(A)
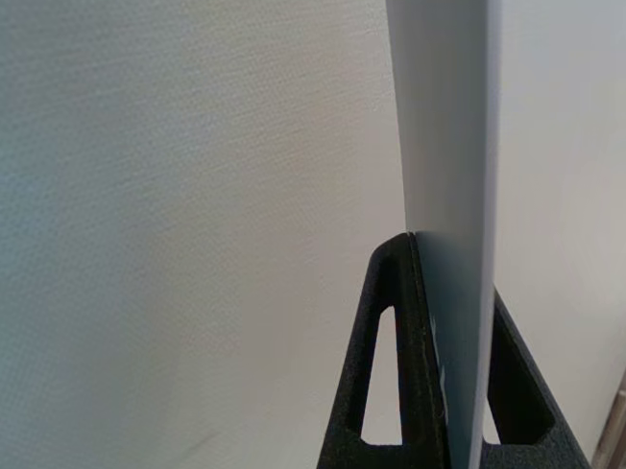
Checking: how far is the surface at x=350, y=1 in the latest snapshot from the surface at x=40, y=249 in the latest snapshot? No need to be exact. 12 cm
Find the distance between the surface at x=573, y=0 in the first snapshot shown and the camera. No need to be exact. 31 cm
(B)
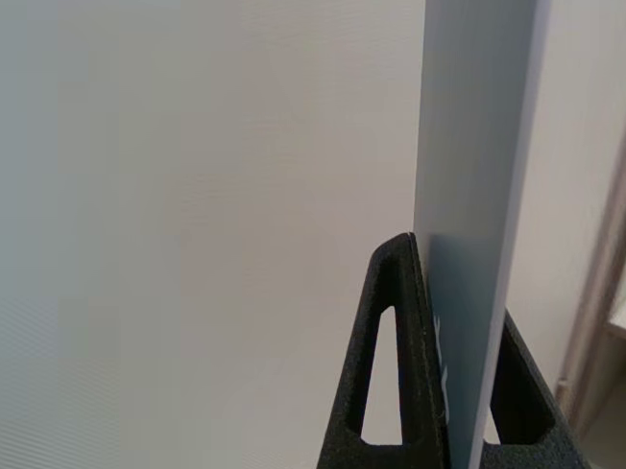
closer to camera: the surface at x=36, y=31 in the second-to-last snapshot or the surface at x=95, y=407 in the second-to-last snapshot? the surface at x=36, y=31 in the second-to-last snapshot
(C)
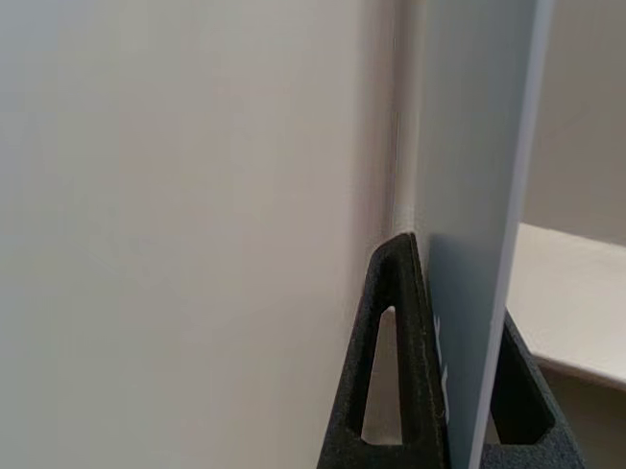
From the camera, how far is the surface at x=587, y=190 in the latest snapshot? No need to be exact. 116 cm
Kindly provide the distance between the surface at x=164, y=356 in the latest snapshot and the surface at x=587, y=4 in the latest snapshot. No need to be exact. 91 cm
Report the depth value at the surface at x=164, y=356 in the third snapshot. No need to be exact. 58 cm
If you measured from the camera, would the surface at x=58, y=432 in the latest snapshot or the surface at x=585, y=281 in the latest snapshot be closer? the surface at x=58, y=432 in the latest snapshot
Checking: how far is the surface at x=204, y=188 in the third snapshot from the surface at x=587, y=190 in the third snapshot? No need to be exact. 85 cm
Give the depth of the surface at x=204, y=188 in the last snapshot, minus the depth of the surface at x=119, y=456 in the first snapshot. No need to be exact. 39 cm
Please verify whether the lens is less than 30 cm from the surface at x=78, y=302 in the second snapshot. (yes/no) yes
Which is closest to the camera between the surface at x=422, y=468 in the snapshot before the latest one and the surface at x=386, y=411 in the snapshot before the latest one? the surface at x=422, y=468 in the snapshot before the latest one
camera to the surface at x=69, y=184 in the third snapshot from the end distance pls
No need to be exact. 15 cm
